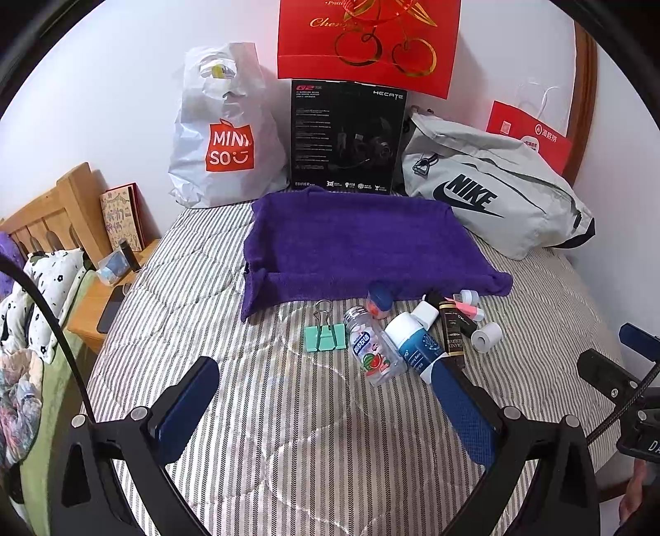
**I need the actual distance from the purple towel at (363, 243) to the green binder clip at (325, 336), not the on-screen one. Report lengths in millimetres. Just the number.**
177

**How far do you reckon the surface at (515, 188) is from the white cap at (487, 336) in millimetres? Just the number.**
281

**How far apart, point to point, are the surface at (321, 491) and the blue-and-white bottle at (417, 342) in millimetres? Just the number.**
166

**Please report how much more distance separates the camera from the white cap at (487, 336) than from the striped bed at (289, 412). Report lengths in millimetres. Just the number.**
32

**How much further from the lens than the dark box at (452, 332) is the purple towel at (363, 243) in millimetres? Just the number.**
126

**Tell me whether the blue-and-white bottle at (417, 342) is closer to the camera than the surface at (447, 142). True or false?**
True

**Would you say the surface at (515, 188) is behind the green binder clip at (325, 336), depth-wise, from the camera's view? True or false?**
True

